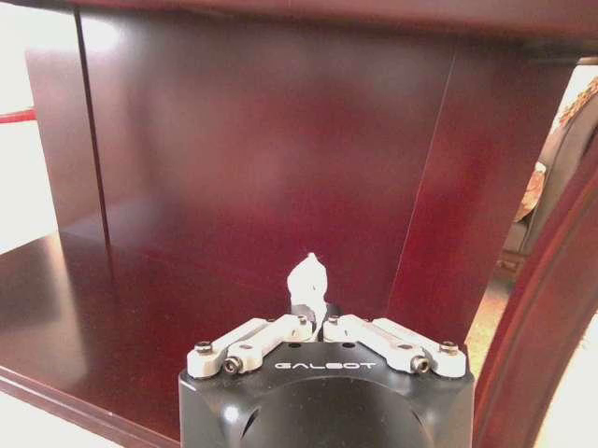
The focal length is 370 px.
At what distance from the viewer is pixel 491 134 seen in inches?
24.67

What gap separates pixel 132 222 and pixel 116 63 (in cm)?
37.9

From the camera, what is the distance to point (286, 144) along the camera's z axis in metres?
0.741

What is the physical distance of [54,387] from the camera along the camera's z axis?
2.004 feet

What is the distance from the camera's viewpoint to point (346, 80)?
66.0 cm

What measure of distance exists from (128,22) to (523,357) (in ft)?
2.917

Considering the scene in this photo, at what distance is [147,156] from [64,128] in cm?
24.1

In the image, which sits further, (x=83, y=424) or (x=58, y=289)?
(x=58, y=289)

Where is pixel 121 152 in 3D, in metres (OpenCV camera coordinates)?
(-0.417, -0.179, 0.874)

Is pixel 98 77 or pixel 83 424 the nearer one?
pixel 83 424

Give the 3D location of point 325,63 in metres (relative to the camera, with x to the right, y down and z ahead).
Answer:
(0.057, -0.296, 0.660)

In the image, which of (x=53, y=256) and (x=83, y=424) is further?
(x=53, y=256)

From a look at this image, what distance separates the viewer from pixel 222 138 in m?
0.779

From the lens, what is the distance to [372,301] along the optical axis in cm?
82.1

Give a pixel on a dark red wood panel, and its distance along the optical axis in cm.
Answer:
(262, 159), 77.0 cm

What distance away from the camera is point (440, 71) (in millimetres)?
611

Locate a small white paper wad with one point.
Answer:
(307, 281)

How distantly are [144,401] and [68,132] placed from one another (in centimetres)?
68.1

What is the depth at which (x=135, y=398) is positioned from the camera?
608mm
